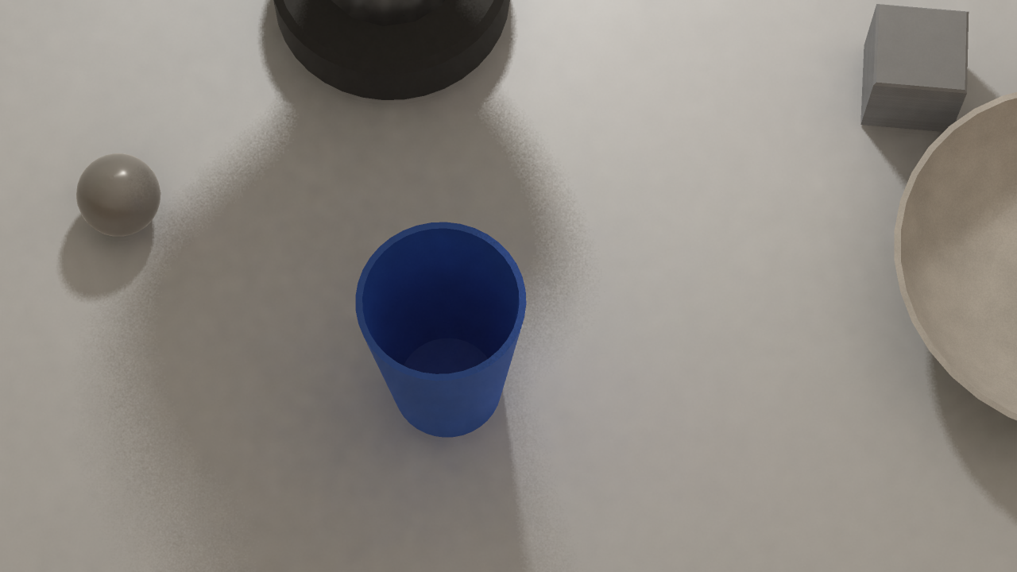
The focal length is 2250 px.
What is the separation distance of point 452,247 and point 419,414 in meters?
0.082

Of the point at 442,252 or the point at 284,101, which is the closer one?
the point at 442,252

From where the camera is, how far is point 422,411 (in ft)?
3.311

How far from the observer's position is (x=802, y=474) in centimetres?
104.4

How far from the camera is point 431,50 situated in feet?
3.574

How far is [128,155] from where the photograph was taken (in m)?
1.073

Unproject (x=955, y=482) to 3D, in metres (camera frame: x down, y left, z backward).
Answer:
(0.091, -0.207, -1.043)

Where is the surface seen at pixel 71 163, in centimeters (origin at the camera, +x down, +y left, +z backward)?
(-6.0, 21.4, -110.5)

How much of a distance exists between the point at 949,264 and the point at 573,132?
0.635 ft

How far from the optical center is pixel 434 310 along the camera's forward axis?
1.039 m

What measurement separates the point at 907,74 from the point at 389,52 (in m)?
0.248

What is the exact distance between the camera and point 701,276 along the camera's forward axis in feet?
3.551

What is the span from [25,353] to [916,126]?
1.461 ft

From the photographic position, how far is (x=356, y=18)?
1.095 m

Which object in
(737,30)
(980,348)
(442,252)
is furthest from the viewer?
(737,30)

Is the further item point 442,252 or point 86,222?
point 86,222

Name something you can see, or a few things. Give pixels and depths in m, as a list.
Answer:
- block (914, 67): 1.074 m
- cup (442, 323): 1.053 m

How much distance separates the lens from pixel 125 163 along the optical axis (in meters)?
1.064
